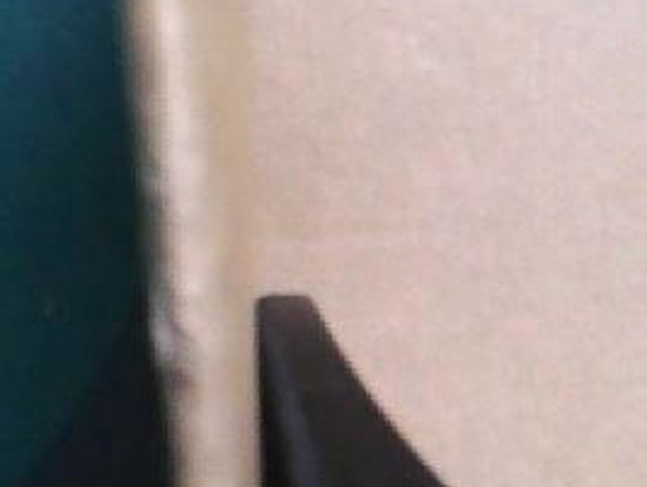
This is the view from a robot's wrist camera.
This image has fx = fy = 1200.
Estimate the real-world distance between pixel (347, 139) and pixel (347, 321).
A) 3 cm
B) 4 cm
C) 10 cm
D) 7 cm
A) 3 cm
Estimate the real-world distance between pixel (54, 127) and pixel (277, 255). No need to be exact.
4 cm.
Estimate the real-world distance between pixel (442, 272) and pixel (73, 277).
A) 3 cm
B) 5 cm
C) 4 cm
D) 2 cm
B) 5 cm
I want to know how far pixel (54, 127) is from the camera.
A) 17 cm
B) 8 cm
A) 17 cm
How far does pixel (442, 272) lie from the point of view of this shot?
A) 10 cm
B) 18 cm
B) 18 cm
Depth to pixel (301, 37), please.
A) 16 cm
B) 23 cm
A) 16 cm
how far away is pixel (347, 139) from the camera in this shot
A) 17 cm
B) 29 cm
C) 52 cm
A) 17 cm
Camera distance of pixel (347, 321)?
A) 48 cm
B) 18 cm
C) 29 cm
B) 18 cm
